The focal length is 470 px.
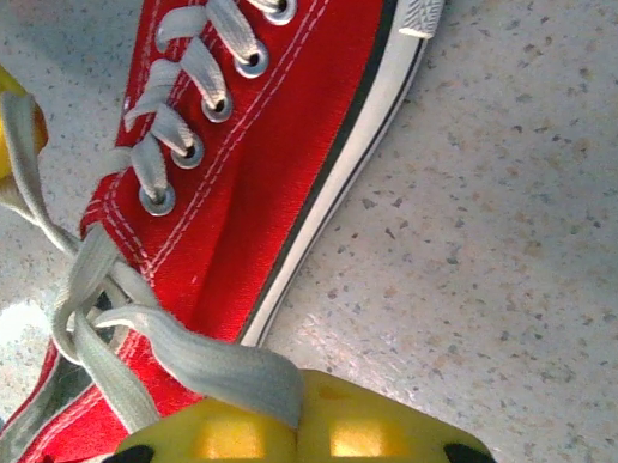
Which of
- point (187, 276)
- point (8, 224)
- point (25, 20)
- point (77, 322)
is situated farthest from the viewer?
point (8, 224)

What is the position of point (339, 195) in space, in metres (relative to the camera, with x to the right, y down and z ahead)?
(0.010, -0.011, 0.148)

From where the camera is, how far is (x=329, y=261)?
16.4 centimetres

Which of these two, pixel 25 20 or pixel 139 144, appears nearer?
pixel 139 144

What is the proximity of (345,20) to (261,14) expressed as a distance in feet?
0.07

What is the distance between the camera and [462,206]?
142 millimetres

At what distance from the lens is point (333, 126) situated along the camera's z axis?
12.5cm

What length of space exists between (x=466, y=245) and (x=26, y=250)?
22.6 centimetres

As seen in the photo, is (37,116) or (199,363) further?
(37,116)

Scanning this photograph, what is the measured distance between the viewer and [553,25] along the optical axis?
125 millimetres

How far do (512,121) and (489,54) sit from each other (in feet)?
0.07

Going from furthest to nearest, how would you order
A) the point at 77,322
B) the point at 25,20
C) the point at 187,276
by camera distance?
the point at 25,20, the point at 187,276, the point at 77,322

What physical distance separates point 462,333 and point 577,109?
0.233ft

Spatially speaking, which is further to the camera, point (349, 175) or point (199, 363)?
point (349, 175)

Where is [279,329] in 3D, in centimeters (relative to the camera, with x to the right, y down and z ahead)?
(-1.1, 3.7, 17.7)

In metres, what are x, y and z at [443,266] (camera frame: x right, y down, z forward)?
(0.041, 0.011, 0.146)

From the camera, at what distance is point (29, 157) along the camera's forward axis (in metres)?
0.12

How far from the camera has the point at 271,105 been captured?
0.13 m

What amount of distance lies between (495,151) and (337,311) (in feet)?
0.24

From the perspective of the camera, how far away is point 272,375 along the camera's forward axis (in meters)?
0.08

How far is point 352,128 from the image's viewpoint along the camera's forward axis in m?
0.13

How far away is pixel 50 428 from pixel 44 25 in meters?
0.19

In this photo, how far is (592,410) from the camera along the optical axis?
133 mm
